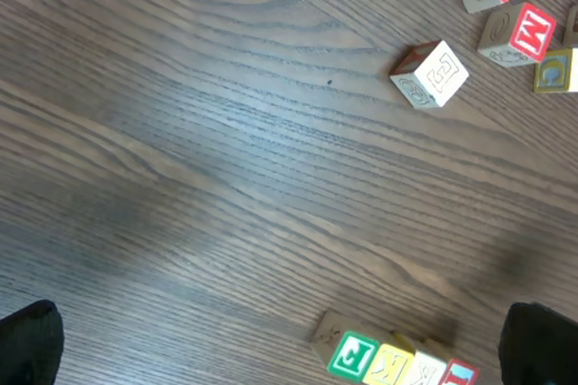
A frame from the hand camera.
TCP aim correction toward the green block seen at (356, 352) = right: 5.2 cm; down: 14.8 cm
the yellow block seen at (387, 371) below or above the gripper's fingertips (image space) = below
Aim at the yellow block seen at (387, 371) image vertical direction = down
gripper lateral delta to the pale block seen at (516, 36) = right: 15.8 cm
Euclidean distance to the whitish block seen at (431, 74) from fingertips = 21.4 cm
